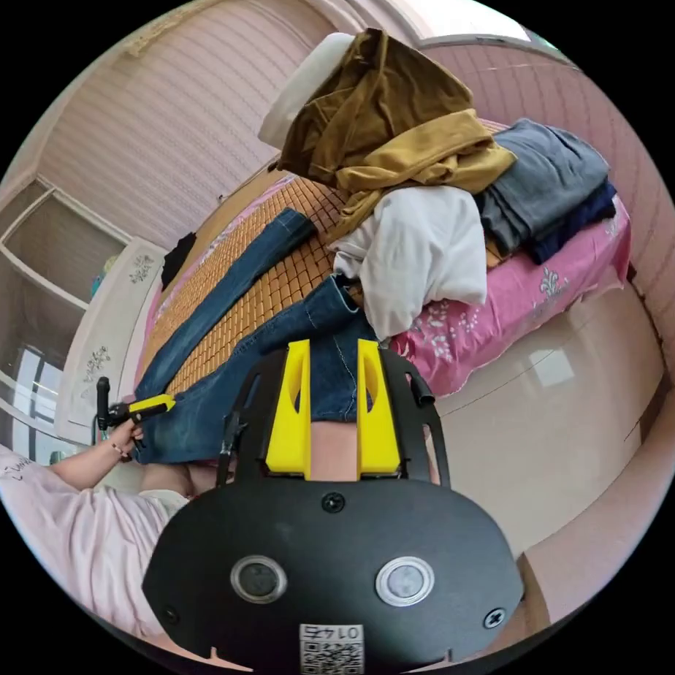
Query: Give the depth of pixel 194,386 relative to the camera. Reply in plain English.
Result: Maybe 18.8 inches.
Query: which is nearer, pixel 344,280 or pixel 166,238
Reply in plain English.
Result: Going with pixel 344,280.
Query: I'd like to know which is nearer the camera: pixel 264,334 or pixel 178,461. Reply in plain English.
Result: I'd say pixel 264,334.
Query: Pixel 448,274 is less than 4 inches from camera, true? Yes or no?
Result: No
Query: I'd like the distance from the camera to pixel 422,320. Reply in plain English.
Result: Roughly 9.9 inches from the viewpoint.
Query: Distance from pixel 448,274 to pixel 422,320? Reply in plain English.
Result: I get 2.7 inches.
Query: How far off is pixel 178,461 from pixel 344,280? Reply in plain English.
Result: Somewhere around 26.4 inches.
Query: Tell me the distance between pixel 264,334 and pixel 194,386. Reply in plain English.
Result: About 12.8 inches apart.
